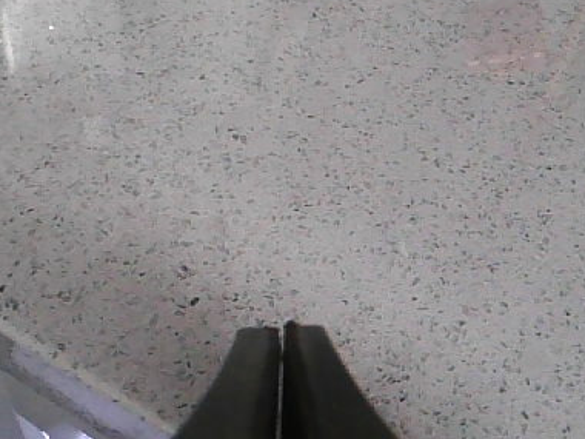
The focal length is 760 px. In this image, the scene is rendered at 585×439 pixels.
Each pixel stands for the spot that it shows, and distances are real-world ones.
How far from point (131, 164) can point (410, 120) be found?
12.2cm

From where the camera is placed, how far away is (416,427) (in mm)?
244

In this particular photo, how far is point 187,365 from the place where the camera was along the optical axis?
248 mm

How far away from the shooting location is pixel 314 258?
0.280 m

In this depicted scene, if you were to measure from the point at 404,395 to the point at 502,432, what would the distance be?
3.3 centimetres

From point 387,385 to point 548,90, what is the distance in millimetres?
178

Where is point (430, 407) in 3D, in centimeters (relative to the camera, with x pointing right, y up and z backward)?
(4.5, -6.1, -24.9)

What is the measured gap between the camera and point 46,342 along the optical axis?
9.82 inches

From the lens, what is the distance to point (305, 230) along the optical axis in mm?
287

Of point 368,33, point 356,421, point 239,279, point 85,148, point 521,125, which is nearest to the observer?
point 356,421

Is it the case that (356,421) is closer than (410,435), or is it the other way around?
(356,421)

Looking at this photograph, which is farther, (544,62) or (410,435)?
(544,62)

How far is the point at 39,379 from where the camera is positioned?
252 millimetres

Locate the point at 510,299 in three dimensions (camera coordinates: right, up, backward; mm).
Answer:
(79, -29, -279)

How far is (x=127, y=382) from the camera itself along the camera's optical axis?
24.3 cm

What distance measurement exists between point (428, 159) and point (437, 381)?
102mm

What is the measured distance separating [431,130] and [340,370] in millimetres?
248

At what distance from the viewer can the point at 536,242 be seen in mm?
297

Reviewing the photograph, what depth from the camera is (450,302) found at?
0.902 feet

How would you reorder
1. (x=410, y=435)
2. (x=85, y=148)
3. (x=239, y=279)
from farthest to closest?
(x=85, y=148) > (x=239, y=279) > (x=410, y=435)

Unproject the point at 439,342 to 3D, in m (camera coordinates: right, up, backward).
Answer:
(0.051, -0.042, -0.264)

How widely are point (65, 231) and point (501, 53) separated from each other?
0.730 ft

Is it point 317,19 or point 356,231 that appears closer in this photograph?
point 356,231
